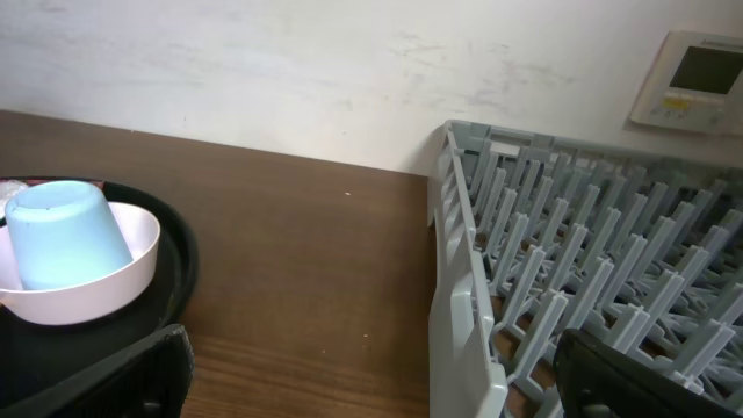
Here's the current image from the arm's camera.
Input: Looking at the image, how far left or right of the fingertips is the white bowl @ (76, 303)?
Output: The side-to-side move that centers the gripper on the white bowl @ (76, 303) is 20.6 centimeters left.
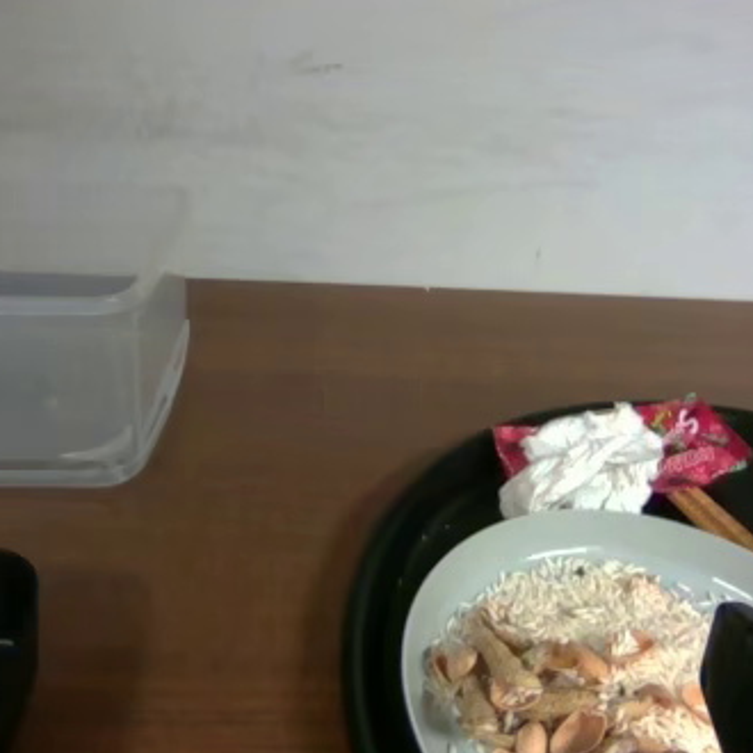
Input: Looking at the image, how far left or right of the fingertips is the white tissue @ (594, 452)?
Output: The side-to-side move that centers the gripper on the white tissue @ (594, 452) is 12.1 centimeters right.
